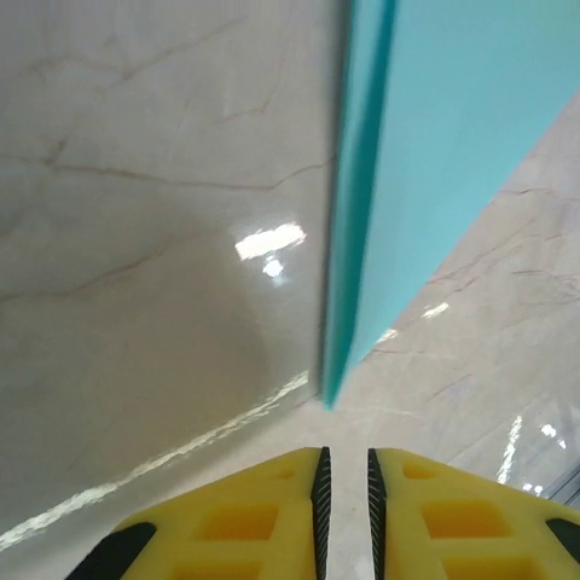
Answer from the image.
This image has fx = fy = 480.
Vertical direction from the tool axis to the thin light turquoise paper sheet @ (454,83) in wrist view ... up
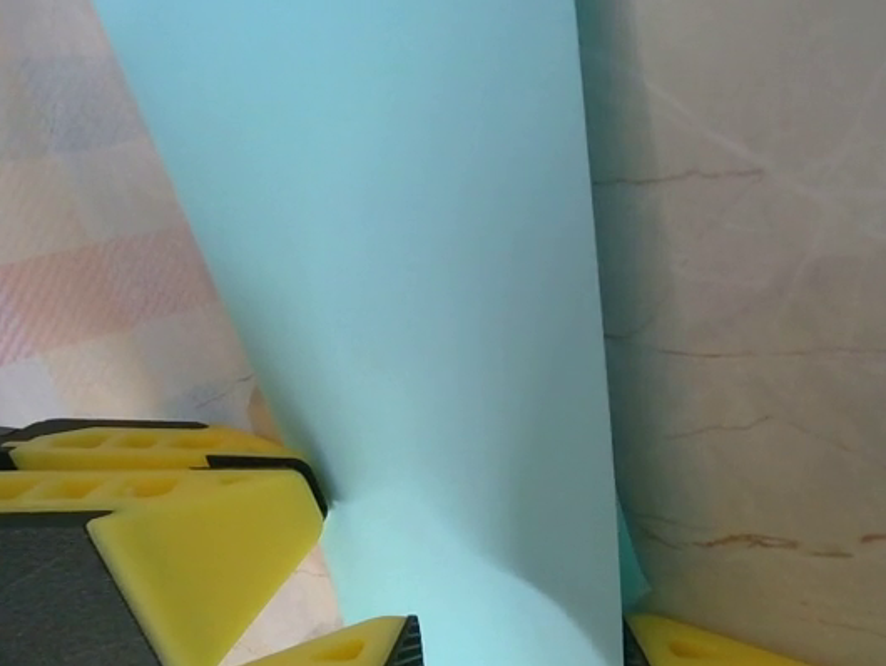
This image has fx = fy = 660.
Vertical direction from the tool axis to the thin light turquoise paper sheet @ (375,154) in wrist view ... up
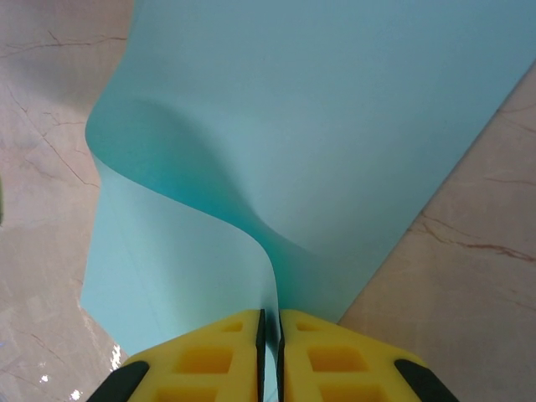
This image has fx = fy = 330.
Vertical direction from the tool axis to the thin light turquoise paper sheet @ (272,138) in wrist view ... up
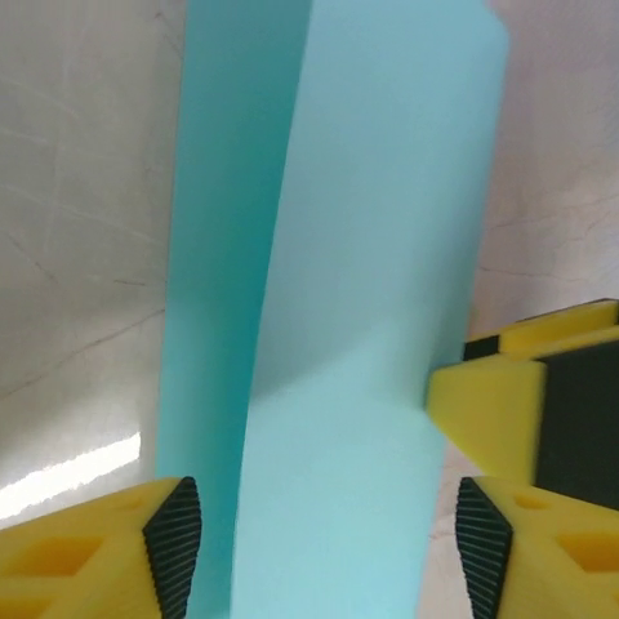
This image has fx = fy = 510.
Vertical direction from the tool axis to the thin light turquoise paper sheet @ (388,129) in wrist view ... up
